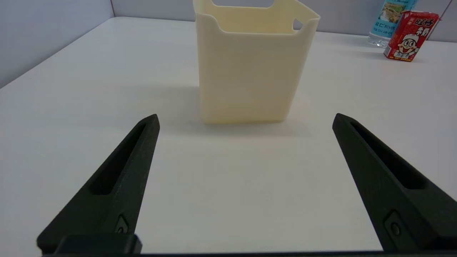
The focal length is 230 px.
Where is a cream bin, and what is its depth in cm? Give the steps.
Pixel: (249, 64)
Edges: (198, 62), (305, 62)
Size in the image = 305 - 198 = 107 px
Actual size ≈ 10.7 cm
Depth = focal length × actual size / size in the image = 230 × 10.7 / 107 = 23.0 cm
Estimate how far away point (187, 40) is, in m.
0.485
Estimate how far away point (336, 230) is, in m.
0.186
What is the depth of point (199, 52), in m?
0.224
